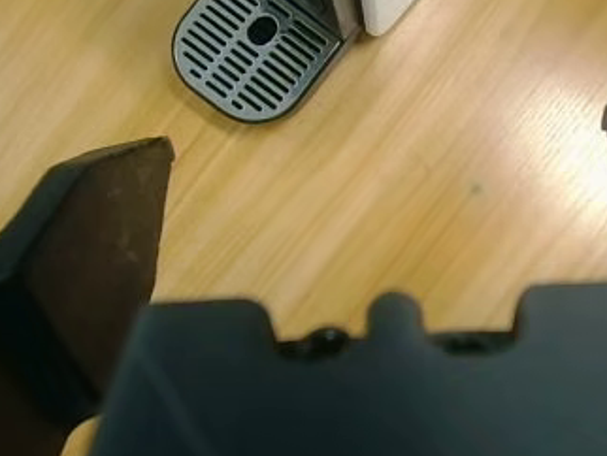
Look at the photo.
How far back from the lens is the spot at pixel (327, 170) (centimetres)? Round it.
34
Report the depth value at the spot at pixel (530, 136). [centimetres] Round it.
32
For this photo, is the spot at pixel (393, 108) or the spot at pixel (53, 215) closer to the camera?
spot at pixel (53, 215)
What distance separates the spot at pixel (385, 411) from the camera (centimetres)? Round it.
5
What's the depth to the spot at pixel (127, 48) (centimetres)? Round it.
36
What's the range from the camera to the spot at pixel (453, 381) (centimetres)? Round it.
5
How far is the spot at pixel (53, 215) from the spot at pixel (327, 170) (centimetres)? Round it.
26
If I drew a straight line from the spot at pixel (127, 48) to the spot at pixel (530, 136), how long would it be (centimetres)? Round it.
26
